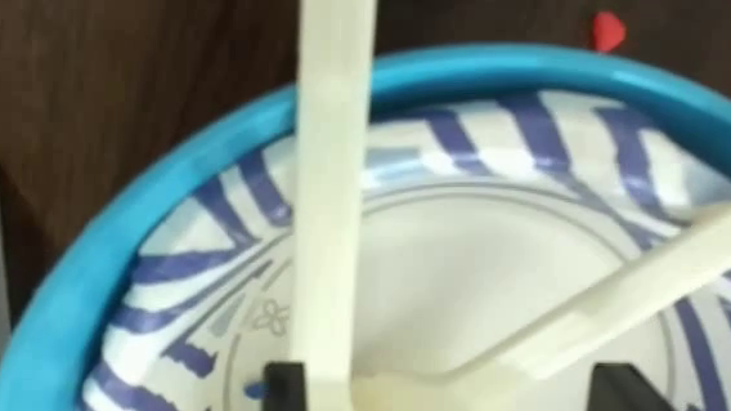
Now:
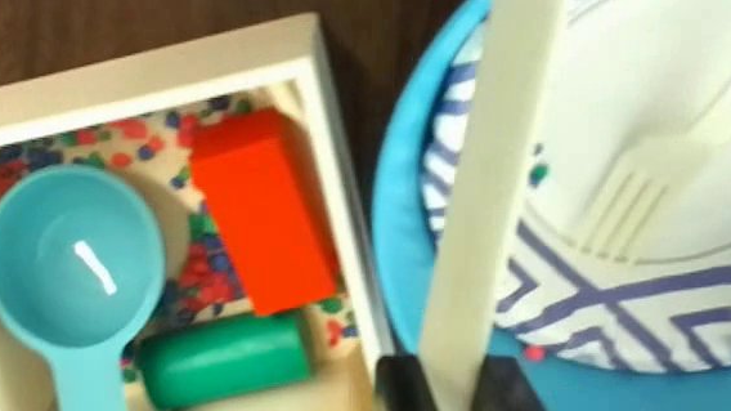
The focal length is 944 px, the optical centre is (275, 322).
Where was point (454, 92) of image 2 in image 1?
[139, 296]
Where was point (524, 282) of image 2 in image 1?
out of view
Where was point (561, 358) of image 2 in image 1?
out of view
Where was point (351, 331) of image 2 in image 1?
out of view
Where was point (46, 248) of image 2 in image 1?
out of view
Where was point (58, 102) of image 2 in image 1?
out of view
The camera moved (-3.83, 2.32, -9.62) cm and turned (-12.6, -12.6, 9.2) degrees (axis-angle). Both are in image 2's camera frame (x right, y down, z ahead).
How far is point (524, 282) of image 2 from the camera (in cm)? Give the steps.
Match in image 1: out of view, so can't triangulate
Depth by eye ≈ 30.9 cm
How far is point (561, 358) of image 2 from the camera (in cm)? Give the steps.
Match in image 1: out of view, so can't triangulate
Depth by eye ≈ 31.7 cm
